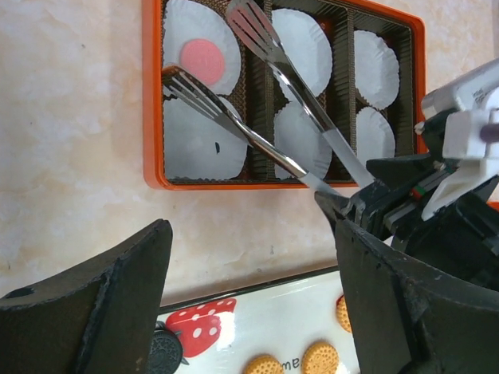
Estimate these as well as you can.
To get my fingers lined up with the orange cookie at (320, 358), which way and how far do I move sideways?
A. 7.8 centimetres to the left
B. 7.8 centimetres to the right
B
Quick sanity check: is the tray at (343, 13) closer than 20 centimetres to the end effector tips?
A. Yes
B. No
B
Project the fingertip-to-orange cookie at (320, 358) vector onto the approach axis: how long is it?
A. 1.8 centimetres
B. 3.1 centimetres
A
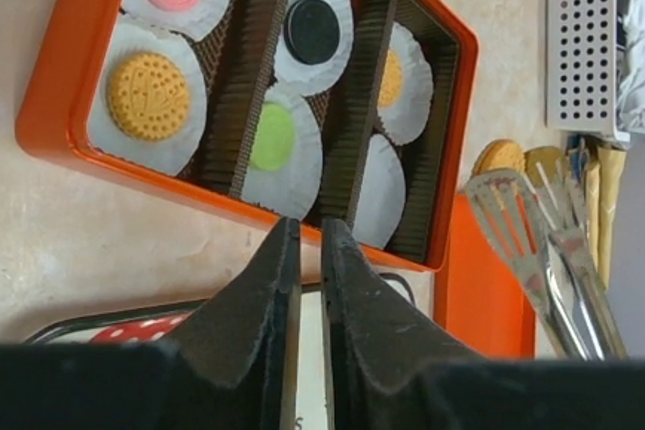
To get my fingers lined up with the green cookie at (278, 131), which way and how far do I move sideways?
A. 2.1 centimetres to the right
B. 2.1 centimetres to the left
B
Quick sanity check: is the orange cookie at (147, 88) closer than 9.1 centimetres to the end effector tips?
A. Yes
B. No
B
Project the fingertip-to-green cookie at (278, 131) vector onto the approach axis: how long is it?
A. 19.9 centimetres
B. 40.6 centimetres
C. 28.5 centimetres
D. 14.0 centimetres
A
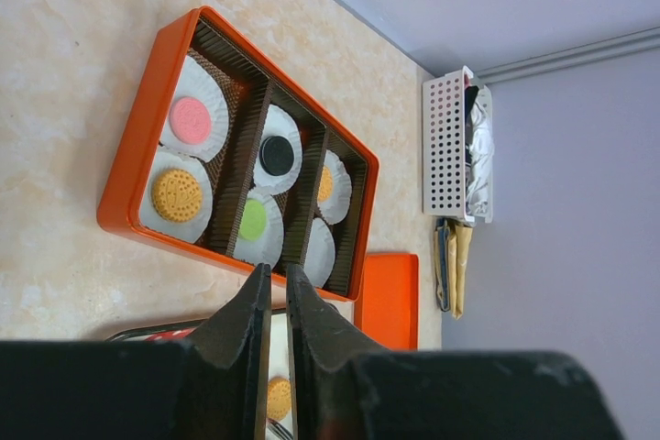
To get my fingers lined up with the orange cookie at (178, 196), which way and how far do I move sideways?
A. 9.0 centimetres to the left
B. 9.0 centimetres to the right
A
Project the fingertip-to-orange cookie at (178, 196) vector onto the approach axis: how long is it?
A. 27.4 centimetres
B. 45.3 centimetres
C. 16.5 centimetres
C
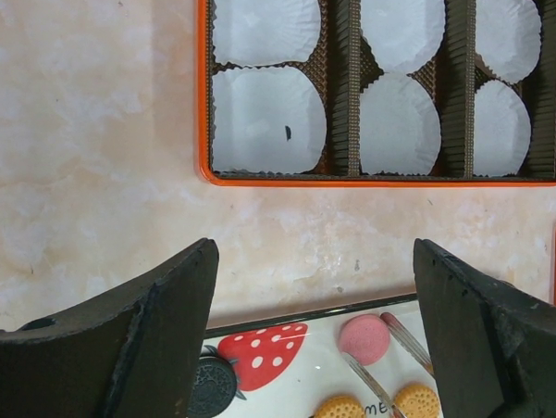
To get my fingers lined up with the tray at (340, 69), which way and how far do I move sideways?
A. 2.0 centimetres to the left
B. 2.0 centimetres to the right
B
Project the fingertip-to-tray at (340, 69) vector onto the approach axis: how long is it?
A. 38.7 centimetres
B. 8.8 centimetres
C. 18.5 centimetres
C
